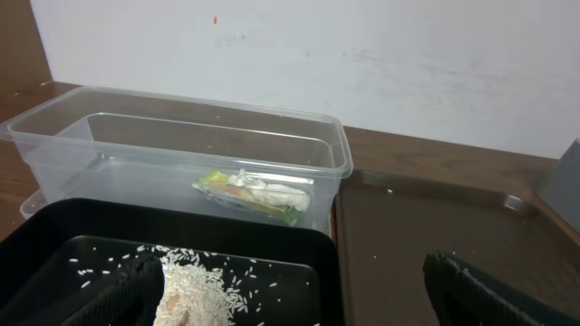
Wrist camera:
Question: Distance between end-effector fingertips and the black tray at [77, 225]?
Answer: 28.7 centimetres away.

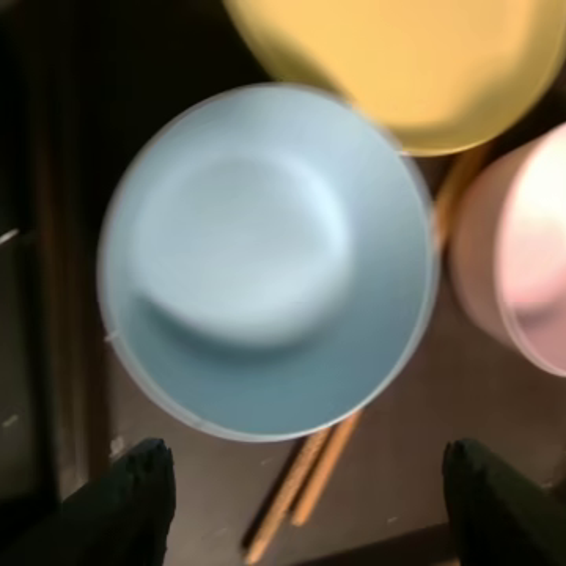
Question: Distance between end-effector fingertips and the light blue bowl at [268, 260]?
Answer: 13.1 centimetres away.

